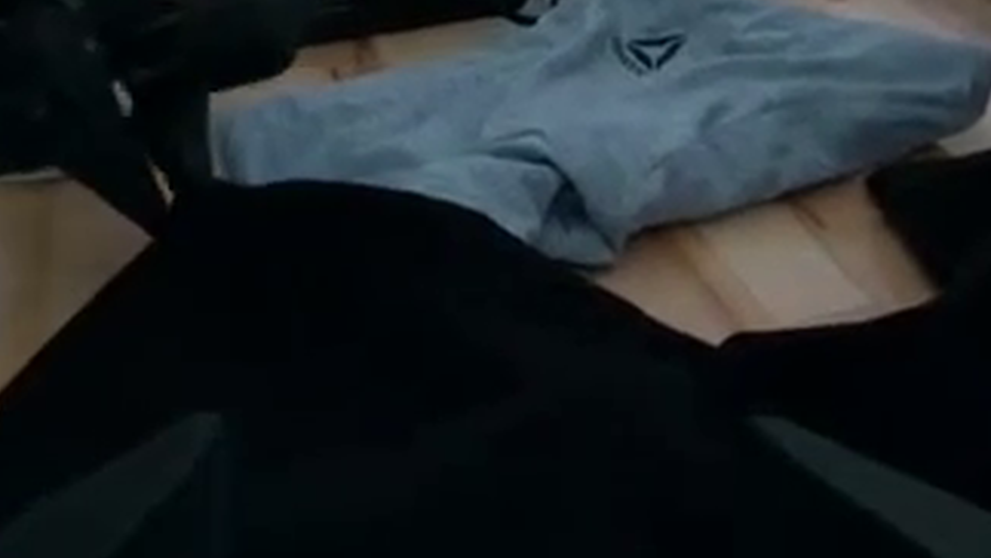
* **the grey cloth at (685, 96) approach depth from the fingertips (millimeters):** 356
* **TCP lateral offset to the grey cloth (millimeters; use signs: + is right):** +121
